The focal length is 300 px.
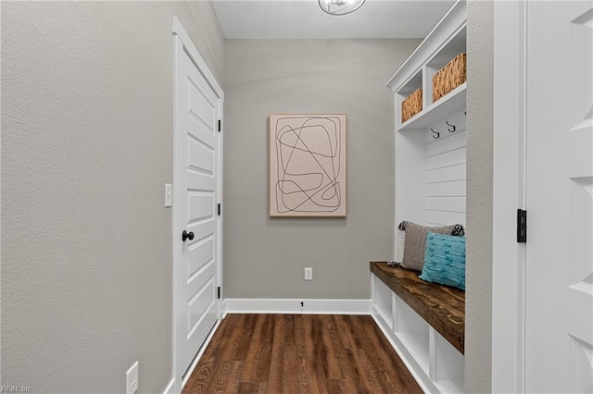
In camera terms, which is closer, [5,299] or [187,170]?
[5,299]

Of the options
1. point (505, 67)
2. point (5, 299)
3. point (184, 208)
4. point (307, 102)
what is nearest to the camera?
point (5, 299)

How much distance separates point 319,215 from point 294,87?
1.31 m

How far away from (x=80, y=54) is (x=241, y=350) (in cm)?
205

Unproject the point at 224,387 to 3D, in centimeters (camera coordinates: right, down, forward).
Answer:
(-43, 114, 179)

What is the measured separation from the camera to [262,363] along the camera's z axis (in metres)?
2.04

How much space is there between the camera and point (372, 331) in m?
2.55

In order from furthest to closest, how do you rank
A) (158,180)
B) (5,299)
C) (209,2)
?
(209,2), (158,180), (5,299)

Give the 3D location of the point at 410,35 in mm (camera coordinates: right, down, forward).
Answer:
(1131, -1598, 2957)

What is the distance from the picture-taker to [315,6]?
251cm

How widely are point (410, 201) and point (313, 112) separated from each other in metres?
1.30

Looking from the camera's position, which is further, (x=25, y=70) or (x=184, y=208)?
(x=184, y=208)

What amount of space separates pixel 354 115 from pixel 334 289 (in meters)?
1.75

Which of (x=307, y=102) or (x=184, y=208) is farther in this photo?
(x=307, y=102)

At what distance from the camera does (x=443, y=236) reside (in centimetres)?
212

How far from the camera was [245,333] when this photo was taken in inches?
98.4

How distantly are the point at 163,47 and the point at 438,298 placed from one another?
2.09 m

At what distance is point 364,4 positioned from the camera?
2.50 meters

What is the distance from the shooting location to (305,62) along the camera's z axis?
9.88 ft

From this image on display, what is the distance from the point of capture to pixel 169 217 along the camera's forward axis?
1606mm

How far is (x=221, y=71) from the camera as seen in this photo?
288 cm

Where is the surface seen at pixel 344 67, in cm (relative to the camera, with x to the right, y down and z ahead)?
(48, -130, 300)

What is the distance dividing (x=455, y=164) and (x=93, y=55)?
7.99 ft
